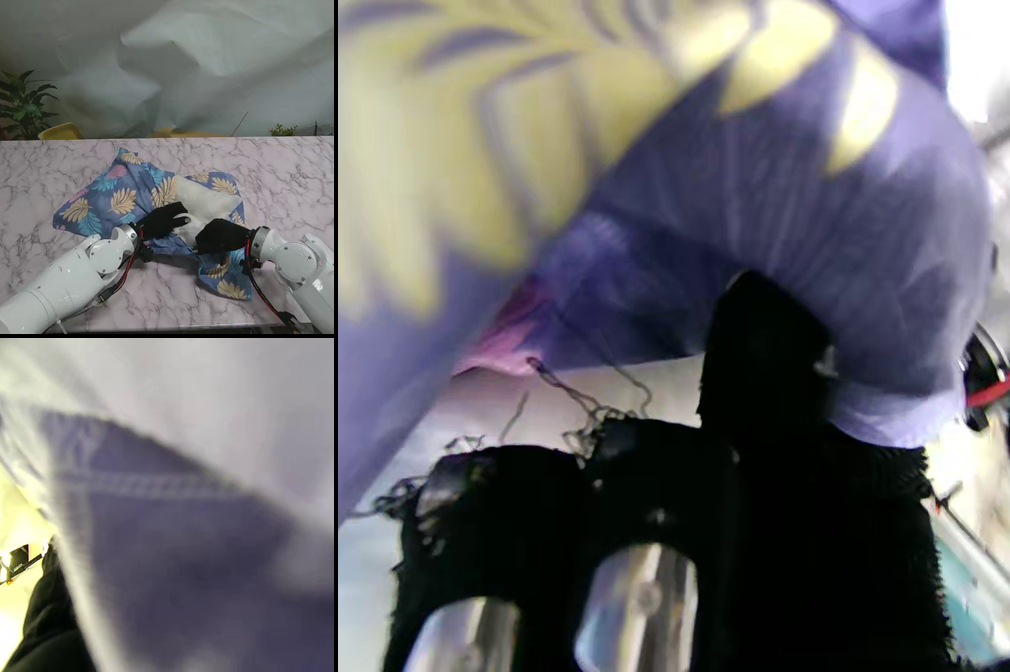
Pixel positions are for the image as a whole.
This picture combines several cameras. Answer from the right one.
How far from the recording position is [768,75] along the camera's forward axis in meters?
0.074

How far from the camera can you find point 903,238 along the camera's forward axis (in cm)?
8.1

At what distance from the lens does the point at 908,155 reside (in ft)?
0.251

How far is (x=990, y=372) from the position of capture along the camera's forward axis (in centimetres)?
22.8

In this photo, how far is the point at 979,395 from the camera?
0.228 meters

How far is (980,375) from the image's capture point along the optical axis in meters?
0.231
